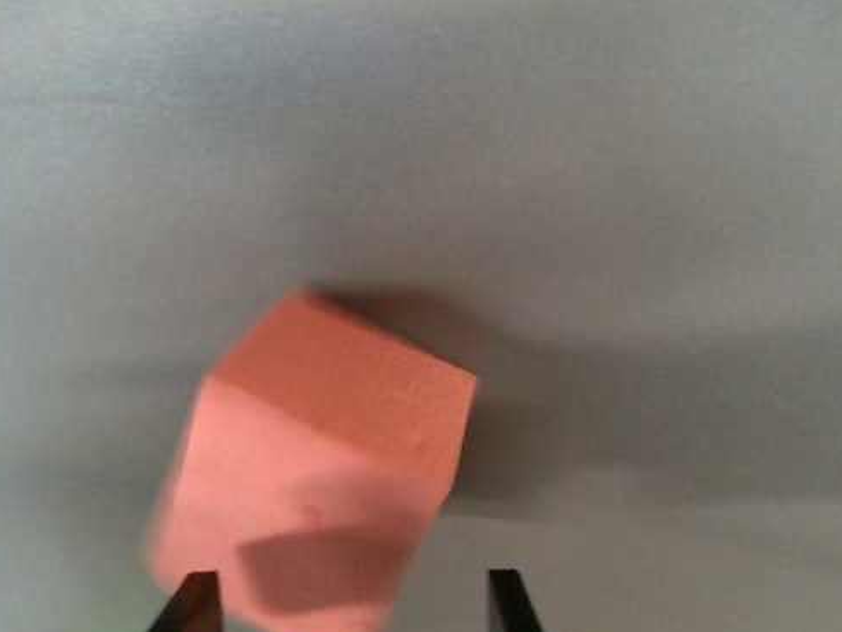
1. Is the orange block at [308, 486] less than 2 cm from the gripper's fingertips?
No.
